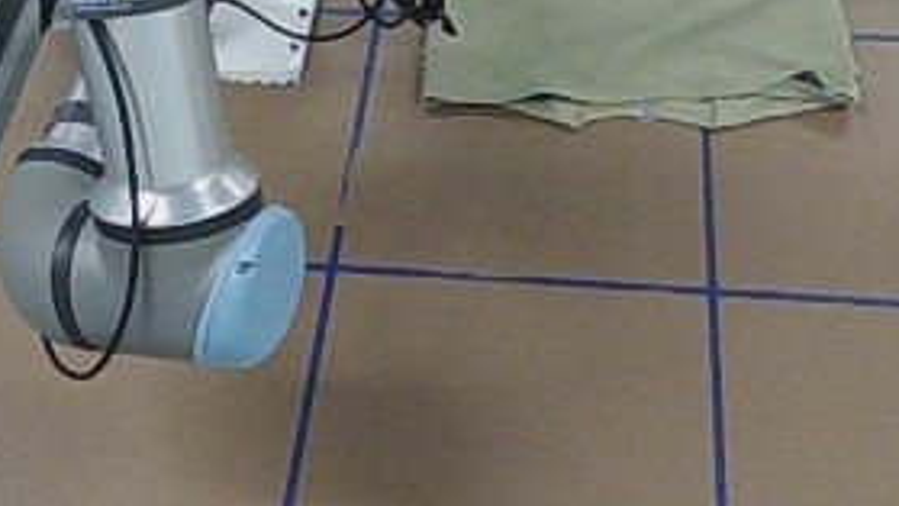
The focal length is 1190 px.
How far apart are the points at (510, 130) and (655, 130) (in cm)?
16.6
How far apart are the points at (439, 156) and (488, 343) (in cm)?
25.9
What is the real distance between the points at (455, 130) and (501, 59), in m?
0.117
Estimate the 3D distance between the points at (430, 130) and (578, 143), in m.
0.170
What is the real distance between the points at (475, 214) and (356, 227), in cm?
13.0
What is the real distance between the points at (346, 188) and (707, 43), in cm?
47.9
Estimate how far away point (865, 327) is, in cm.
121.6
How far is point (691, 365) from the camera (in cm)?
118.3
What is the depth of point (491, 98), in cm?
138.3
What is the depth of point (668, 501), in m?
1.092
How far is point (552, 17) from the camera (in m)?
1.454
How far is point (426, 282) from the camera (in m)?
1.241
